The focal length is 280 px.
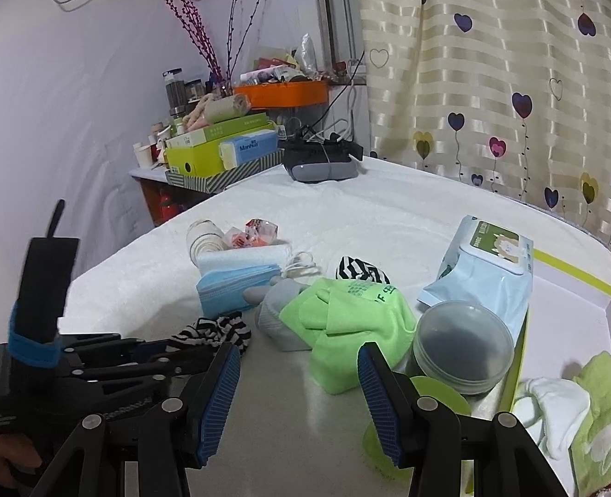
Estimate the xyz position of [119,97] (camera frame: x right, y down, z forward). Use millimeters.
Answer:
(-739, -639, 851)

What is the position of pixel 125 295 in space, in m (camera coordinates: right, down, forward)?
(-0.227, 0.054, 0.303)

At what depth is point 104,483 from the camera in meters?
0.037

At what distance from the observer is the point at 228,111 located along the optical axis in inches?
27.77

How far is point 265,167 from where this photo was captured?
680 mm

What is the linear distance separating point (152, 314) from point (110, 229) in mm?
1015

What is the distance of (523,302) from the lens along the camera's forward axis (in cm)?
17.4

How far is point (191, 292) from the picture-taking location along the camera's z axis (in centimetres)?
29.9

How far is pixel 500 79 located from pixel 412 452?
780mm

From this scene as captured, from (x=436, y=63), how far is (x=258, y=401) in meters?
0.755

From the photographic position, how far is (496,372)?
127mm

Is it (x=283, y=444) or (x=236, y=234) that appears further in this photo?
(x=236, y=234)

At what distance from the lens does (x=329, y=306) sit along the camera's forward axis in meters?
0.189

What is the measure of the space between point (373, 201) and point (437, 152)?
345mm

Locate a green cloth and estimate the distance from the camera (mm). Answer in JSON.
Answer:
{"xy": [344, 324], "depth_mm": 184}

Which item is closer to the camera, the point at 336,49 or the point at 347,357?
the point at 347,357

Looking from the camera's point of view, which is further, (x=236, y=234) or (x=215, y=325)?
(x=236, y=234)

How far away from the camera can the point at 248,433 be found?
165 millimetres
